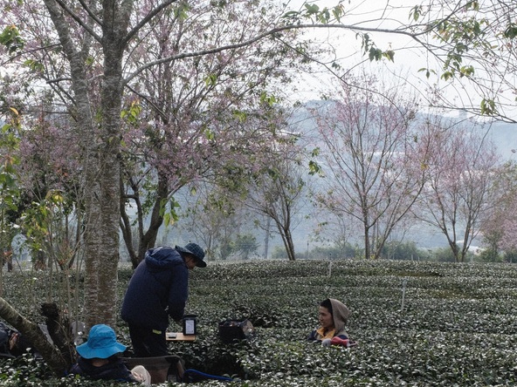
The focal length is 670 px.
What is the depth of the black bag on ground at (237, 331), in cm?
691.8
